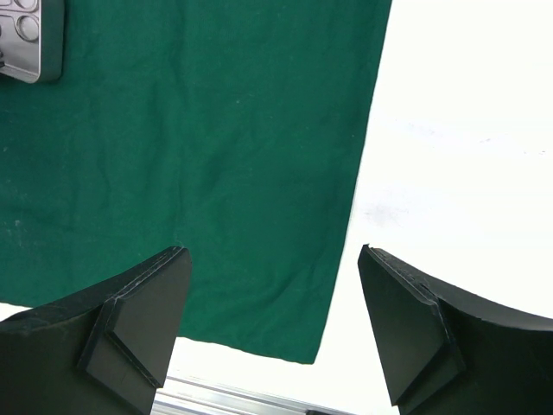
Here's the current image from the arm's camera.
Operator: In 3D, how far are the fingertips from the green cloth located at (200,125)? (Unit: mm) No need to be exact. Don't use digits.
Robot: Two hundred twenty-nine millimetres.
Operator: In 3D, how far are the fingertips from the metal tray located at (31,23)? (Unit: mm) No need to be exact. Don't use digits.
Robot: Three hundred sixty-five millimetres.
